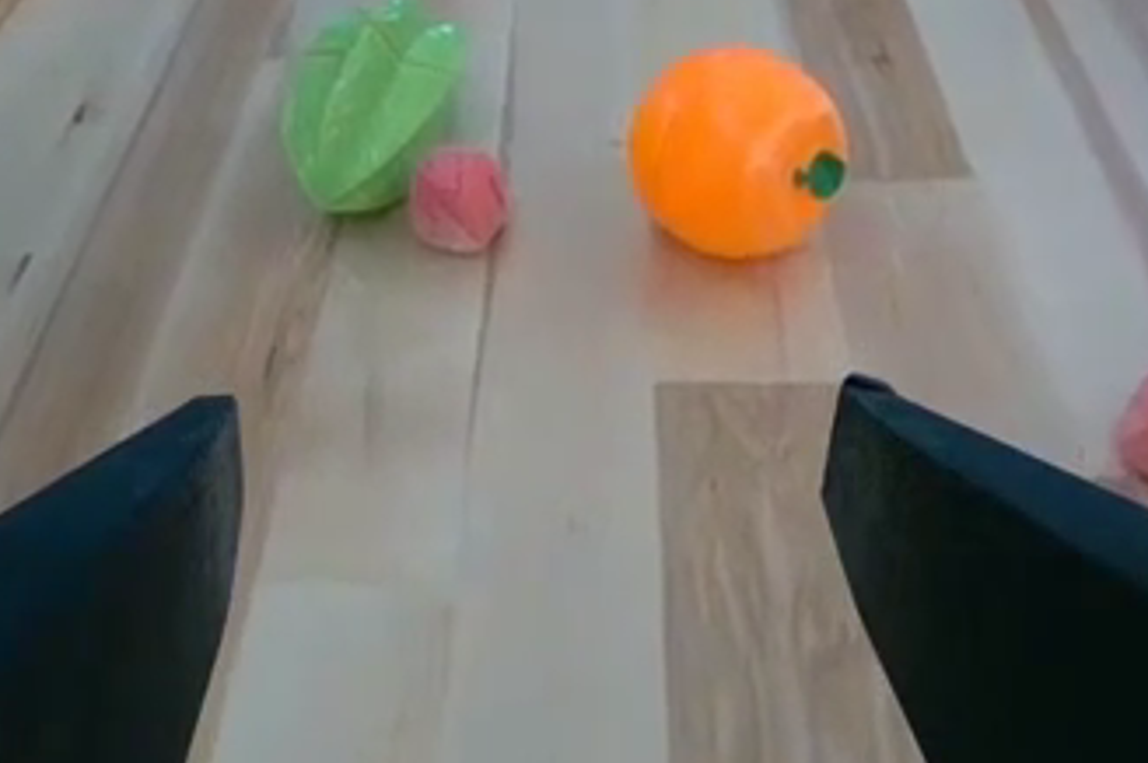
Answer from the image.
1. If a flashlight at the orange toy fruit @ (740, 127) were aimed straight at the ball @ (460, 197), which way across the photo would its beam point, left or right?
left
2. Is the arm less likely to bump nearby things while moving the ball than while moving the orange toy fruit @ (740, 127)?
yes
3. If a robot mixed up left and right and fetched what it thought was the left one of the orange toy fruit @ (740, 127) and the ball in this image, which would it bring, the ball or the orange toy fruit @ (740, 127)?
the orange toy fruit
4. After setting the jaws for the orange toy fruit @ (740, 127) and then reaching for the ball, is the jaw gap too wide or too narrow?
too wide
